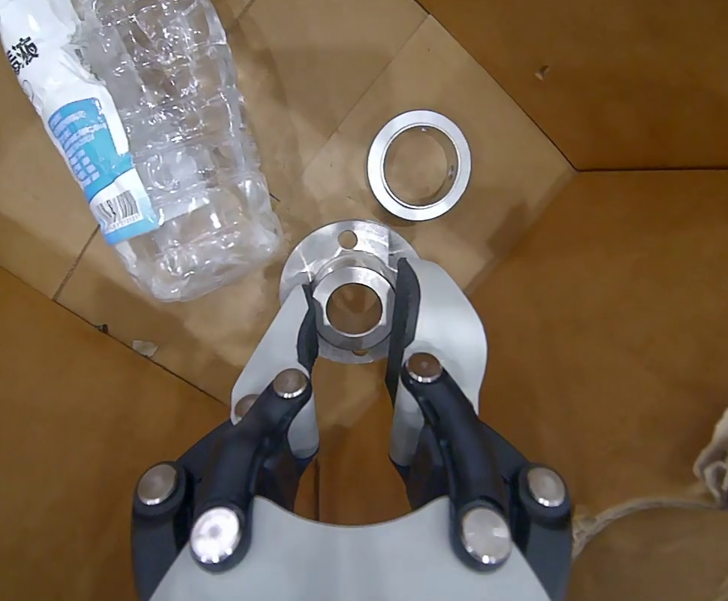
| point column 19, row 143 z distance from camera (centimeters) | 16 |
| est. distance point column 546, row 504 to point column 684, row 187 (centimeters) | 13 |
| how much farther point column 391, row 193 is than point column 601, row 73 (centimeters) | 7 |
| camera range to point column 229, row 463 (centimeters) | 7 |
